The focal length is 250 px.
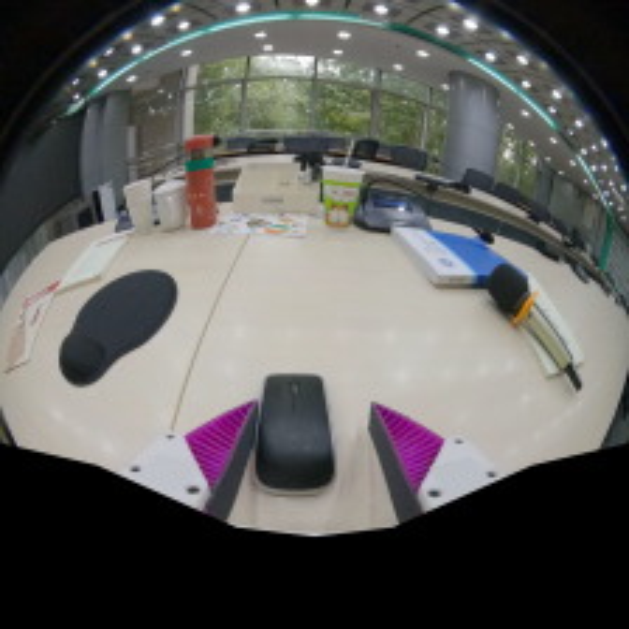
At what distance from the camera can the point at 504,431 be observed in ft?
0.583

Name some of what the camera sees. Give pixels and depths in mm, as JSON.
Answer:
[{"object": "orange container", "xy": [200, 197], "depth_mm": 451}, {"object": "black computer mouse", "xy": [293, 431], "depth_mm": 157}, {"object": "pale table", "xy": [310, 310], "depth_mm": 307}]

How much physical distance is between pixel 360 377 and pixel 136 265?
1.457 ft

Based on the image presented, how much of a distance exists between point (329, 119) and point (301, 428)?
17.957 feet

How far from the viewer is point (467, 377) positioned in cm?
23.5

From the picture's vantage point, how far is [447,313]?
32.2 cm

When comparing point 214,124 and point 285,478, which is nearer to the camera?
point 285,478

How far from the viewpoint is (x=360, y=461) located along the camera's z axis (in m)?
0.169

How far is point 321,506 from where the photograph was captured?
0.456ft

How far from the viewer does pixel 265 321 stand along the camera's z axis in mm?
286

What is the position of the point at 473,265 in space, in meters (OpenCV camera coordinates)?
(0.303, -0.093, 0.393)

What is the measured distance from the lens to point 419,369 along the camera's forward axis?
0.245 meters

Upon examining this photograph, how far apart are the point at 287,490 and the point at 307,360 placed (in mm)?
133

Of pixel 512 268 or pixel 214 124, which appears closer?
pixel 512 268

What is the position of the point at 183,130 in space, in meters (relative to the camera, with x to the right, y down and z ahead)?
(-2.734, -3.823, 3.419)

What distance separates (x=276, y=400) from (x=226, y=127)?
18.059 ft

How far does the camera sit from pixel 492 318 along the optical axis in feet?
1.054
